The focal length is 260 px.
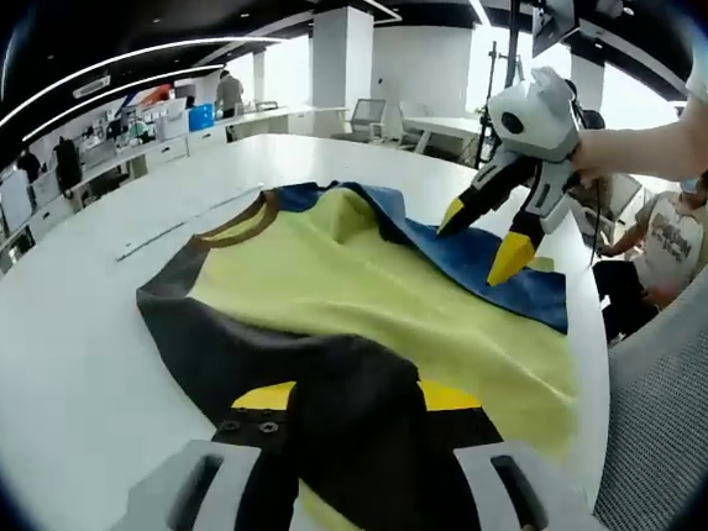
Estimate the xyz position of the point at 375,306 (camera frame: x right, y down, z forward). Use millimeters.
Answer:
(17, 34, 211)

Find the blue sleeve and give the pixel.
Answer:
(529, 298)

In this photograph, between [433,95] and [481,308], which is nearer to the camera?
[481,308]

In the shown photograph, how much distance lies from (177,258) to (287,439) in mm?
282

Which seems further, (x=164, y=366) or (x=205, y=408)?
(x=164, y=366)

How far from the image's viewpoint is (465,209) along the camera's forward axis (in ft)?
0.83

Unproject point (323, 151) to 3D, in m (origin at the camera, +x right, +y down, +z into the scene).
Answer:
(-0.086, -0.322, 0.685)

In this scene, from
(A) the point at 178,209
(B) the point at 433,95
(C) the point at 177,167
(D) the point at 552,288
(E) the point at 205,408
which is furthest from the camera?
(B) the point at 433,95

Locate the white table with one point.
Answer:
(47, 338)

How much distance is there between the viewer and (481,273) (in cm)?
25.3

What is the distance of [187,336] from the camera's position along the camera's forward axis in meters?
0.17

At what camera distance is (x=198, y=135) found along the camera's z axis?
5.854 ft

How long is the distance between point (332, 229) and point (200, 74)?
23.405 ft

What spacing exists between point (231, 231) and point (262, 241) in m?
0.06

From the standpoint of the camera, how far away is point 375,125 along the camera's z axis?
111.29 inches

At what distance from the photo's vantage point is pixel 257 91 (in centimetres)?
475.1

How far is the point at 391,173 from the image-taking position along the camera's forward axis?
521mm

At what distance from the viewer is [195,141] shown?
1787 millimetres

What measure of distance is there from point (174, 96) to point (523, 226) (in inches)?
222.71
